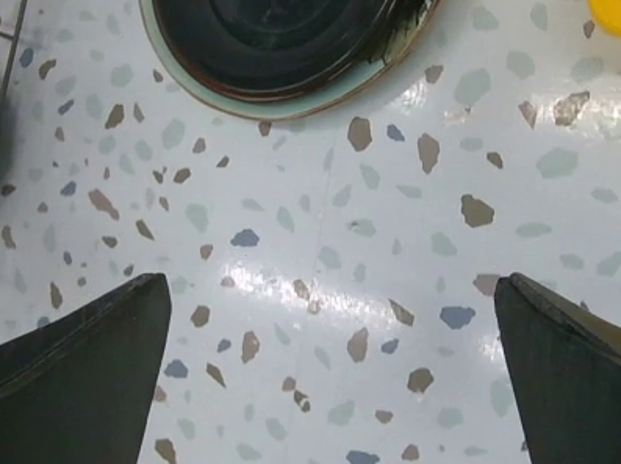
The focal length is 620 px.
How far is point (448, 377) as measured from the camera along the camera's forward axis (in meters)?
0.33

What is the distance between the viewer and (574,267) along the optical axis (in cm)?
29.9

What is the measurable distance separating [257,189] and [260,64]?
0.08 meters

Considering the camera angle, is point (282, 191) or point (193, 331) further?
point (193, 331)

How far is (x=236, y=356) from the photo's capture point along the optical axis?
1.273 feet

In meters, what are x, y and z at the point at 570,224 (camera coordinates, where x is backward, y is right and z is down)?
(-0.299, 0.128, -0.004)

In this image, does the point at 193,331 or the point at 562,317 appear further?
the point at 193,331

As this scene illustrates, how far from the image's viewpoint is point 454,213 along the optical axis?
1.060ft

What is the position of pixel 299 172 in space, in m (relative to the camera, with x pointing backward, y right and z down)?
(-0.361, -0.006, -0.035)

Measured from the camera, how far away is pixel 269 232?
37.2cm

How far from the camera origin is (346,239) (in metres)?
0.35

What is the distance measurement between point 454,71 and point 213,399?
9.79 inches

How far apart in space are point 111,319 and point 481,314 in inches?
9.53

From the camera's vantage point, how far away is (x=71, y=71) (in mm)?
432

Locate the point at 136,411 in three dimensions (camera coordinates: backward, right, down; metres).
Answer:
(-0.130, -0.036, 0.037)

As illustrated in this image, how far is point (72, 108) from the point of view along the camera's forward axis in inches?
17.08

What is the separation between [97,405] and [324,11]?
25.9 cm

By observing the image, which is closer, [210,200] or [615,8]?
[615,8]

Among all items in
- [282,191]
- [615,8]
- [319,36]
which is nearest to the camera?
[615,8]

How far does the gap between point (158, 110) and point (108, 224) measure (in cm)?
8.7

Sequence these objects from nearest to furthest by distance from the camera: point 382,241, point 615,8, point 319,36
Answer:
point 615,8 → point 319,36 → point 382,241

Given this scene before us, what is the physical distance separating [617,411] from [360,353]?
0.27 meters

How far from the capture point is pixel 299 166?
1.183ft
